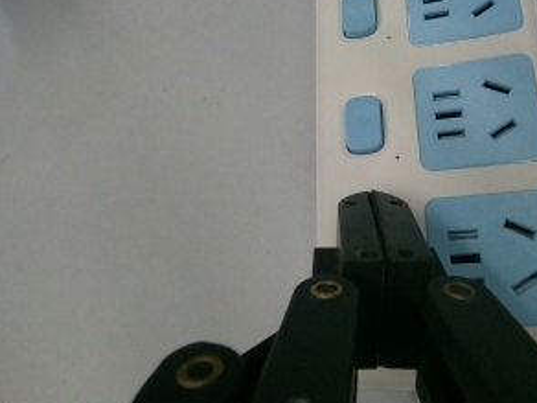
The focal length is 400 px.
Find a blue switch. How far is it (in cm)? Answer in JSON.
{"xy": [359, 13], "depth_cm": 13.3}
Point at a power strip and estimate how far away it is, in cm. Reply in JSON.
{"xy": [442, 135], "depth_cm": 11.5}
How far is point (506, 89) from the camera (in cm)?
11.5
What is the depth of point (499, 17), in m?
0.121
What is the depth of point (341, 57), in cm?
13.2
